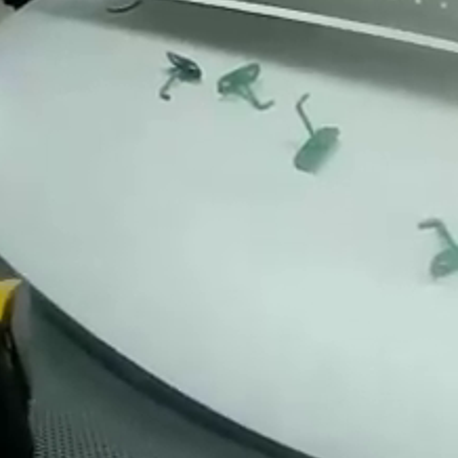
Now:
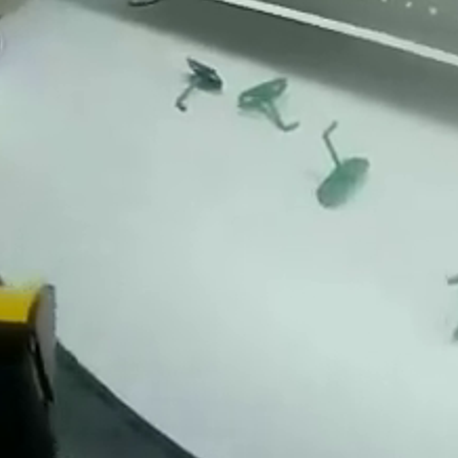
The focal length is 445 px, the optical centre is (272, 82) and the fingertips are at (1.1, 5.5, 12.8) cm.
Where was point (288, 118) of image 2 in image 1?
[264, 98]
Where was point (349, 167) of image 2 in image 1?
[322, 136]
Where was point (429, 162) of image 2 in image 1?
[396, 128]
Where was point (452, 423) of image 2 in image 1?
[436, 355]
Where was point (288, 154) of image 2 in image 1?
[265, 129]
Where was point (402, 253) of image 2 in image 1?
[375, 206]
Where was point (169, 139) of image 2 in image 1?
[152, 127]
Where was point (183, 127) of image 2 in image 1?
[166, 115]
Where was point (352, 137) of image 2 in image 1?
[323, 109]
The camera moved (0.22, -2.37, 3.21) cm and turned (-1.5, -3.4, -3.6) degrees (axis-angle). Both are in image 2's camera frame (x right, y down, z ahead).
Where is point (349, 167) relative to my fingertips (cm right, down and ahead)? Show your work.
Match in image 1: (322, 136)
Lens distortion: small
Without the rotation = (322, 136) rotated by (1.5, 3.4, 3.6) degrees = (346, 128)
Disparity in y = 128 - 167 = -39 px
Pixels from centre = 128 - 82 = 46 px
Depth = (focal length * move down - pixels from centre * move ahead) / disparity = (445 * (-2.37) - 46 * 3.21) / (-39) = (-1054.65 - 147.66) / (-39) = -1202.31 / (-39) = 30.8 cm
Right of the camera = (x - centre x) * depth / focal length = (349 - 272) * 30.8 / 445 = 5.3 cm
Down from the camera = (y - centre y) * depth / focal length = (167 - 82) * 30.8 / 445 = 5.9 cm
From the fingertips = (right, down, depth) - fingertips = (5.3, 5.9, 30.8) - (1.1, 5.5, 12.8) = (4.2, 0.4, 18.0) cm
Is that point where the fingertips would close? no
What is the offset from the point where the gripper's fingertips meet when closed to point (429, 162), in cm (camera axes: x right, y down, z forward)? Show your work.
Match in image 1: (396, 128)
Lens distortion: too large to triangulate
Depth ~ 31.0 cm
Right of the camera ~ 11.5 cm
Down from the camera ~ 5.9 cm
From the fingertips = (right, down, depth) - fingertips = (11.5, 5.9, 31.0) - (1.1, 5.5, 12.8) = (10.4, 0.4, 18.2) cm
Is that point where the fingertips would close? no
